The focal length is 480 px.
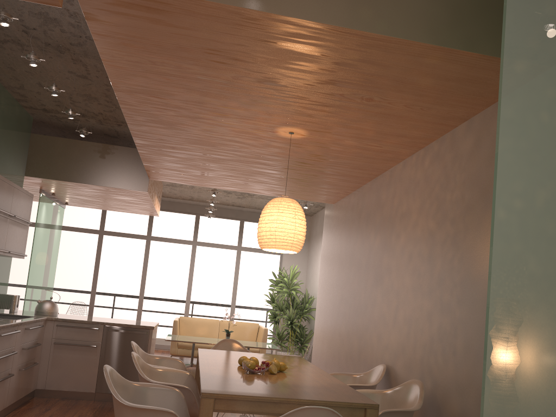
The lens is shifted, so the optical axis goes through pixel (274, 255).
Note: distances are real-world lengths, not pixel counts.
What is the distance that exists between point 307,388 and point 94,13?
2.51 m

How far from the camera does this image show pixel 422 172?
4144 millimetres

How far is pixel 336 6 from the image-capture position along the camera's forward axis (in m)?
2.50

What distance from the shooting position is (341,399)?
2.80 meters

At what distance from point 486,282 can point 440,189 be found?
3.31 ft

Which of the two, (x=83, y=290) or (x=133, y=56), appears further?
(x=83, y=290)

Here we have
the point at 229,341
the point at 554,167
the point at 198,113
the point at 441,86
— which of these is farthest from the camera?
the point at 229,341

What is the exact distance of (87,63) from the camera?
14.9 ft

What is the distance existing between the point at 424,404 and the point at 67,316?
170 inches

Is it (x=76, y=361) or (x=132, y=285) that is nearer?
(x=76, y=361)

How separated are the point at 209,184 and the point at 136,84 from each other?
2947 millimetres

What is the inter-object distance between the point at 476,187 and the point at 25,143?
17.9ft

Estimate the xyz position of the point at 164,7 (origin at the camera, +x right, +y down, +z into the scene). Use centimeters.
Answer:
(-57, -128, 248)

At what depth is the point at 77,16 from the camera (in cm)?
375

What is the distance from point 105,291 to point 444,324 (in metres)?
8.55

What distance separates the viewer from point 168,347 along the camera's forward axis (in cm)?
1060

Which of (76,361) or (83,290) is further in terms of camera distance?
(83,290)

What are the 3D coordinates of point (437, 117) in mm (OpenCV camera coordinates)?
(1197, -1007, 3509)

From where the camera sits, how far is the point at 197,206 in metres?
10.9

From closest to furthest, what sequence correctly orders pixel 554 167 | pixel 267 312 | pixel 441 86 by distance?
1. pixel 554 167
2. pixel 441 86
3. pixel 267 312

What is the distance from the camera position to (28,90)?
5.35 metres

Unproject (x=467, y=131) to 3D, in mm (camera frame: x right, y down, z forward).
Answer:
(1407, -898, 3488)

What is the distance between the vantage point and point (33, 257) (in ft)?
23.0
